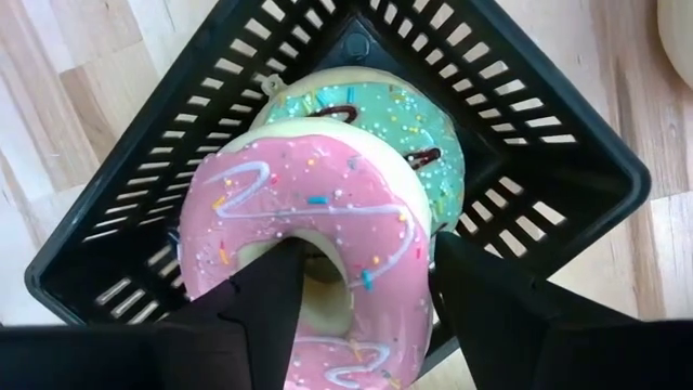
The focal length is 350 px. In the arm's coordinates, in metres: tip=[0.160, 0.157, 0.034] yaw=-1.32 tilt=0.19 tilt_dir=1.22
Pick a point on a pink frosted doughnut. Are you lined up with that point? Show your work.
Pink frosted doughnut: at (306, 180)
Going straight down, the gripper lands at: (379, 253)
Offset right in the picture ≈ -0.016 m
Offset up in the picture ≈ 0.027 m
Picture right, in the arm's axes = (cos(yaw), sin(yaw)) = (cos(-1.32), sin(-1.32)) = (0.248, -0.969)
Picture up, in the arm's axes = (-sin(yaw), cos(yaw)) = (0.969, 0.248)
Move = offset right · picture right + offset up · picture up = -0.016 · (0.248, -0.969) + 0.027 · (0.969, 0.248) = (0.022, 0.022) m
New position = tip + move = (0.160, 0.157) + (0.022, 0.022) = (0.182, 0.179) m
Length of the move = √(0.022² + 0.022²) = 0.031 m
Lined up (within 0.02 m)? 0.031 ≥ 0.02, so no
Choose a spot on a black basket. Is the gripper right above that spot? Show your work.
Black basket: at (559, 179)
Going straight down, the gripper lands at: (379, 253)
Offset right in the picture ≈ 0.052 m
Offset up in the picture ≈ 0.023 m
Picture right, in the arm's axes = (cos(yaw), sin(yaw)) = (cos(-1.32), sin(-1.32)) = (0.248, -0.969)
Picture up, in the arm's axes = (-sin(yaw), cos(yaw)) = (0.969, 0.248)
Move = offset right · picture right + offset up · picture up = 0.052 · (0.248, -0.969) + 0.023 · (0.969, 0.248) = (0.035, -0.045) m
New position = tip + move = (0.160, 0.157) + (0.035, -0.045) = (0.195, 0.112) m
Length of the move = √(0.035² + (-0.045)²) = 0.057 m
Lined up (within 0.02 m)? 0.057 ≥ 0.02, so no
